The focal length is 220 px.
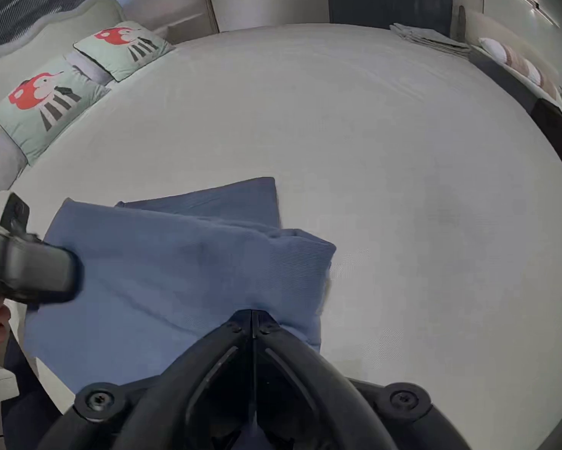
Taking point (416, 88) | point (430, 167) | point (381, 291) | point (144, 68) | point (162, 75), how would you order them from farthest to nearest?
point (144, 68) → point (162, 75) → point (416, 88) → point (430, 167) → point (381, 291)

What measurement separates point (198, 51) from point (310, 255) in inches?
34.94

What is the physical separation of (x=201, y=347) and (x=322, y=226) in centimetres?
11.1

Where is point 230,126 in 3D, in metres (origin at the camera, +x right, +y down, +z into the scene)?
(-0.059, -0.118, 0.237)

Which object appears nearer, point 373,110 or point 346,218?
point 346,218

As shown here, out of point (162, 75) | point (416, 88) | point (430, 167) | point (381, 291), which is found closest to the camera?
point (381, 291)

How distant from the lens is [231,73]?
14.00 inches

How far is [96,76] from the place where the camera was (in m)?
0.619

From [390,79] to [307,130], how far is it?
240 millimetres

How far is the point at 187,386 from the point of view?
0.052m

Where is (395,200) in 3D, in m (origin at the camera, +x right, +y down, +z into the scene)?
(0.092, -0.019, 0.160)

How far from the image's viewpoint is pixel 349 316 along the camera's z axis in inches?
4.74

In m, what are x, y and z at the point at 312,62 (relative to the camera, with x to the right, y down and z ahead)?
(0.073, -0.323, 0.353)

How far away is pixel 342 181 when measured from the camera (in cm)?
17.4

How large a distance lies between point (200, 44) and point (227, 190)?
40.56 inches

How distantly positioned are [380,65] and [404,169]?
32.3 centimetres

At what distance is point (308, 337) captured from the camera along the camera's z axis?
0.113 metres

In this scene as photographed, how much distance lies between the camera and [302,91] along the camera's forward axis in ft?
0.891

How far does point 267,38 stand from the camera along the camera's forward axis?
1.835 ft

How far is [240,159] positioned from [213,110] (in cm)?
13.1

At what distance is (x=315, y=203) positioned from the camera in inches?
6.46

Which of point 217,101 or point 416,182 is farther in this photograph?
point 217,101

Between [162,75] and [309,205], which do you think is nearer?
[309,205]
